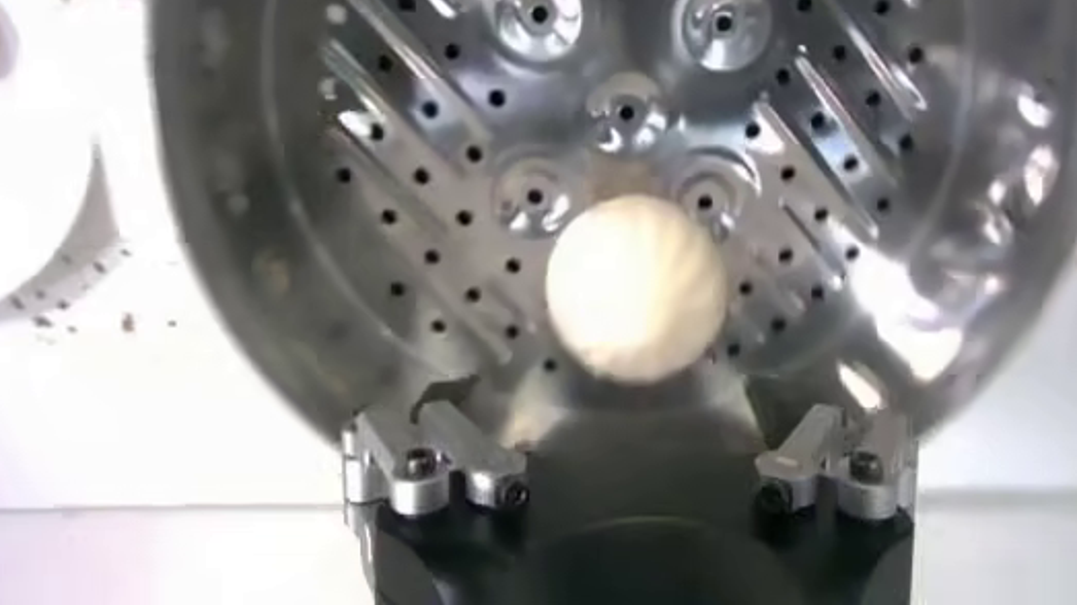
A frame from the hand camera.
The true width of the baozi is 76 mm.
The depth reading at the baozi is 269 mm.
